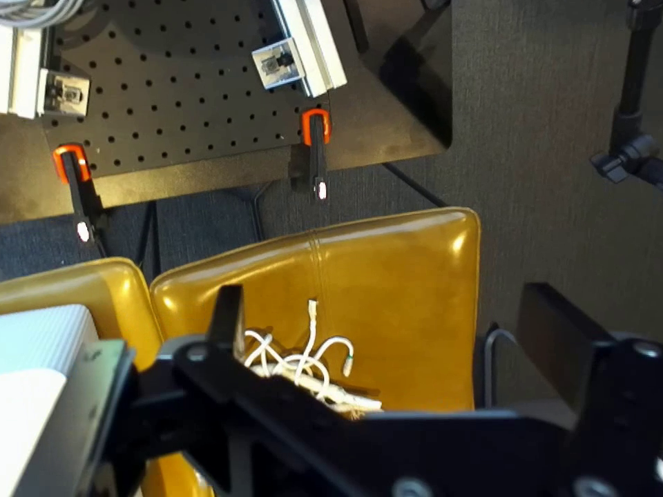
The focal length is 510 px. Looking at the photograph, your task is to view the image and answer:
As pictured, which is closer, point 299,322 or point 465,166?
point 299,322

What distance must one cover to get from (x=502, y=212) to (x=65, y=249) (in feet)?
4.272

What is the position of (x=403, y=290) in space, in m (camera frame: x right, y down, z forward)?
(0.101, 0.060, 0.728)

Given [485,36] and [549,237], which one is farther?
[549,237]

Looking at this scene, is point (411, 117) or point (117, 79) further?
point (411, 117)

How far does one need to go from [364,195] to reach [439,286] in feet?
2.539

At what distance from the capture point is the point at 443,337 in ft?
2.528

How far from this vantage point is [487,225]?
5.451ft

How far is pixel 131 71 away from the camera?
498 mm

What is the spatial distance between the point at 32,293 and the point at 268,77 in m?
0.383

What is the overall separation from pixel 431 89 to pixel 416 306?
0.300 metres

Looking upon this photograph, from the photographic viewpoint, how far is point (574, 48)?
155.2 centimetres

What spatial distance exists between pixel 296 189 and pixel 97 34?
271 millimetres

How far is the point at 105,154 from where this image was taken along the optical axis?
0.516 meters

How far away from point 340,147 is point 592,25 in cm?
130.8

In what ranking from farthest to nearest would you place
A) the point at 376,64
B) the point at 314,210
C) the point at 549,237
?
the point at 549,237 > the point at 314,210 > the point at 376,64

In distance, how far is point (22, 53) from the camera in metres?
0.436

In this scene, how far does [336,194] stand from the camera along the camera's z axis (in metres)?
1.455

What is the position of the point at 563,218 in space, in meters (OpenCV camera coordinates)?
(0.765, -0.100, 1.745)

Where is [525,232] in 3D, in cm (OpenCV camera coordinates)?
(63.4, -5.3, 171.6)

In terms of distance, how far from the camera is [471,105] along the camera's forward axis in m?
1.512

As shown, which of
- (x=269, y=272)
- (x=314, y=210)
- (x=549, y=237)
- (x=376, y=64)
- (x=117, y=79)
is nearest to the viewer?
(x=117, y=79)

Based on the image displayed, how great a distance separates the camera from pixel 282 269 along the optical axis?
0.675 m
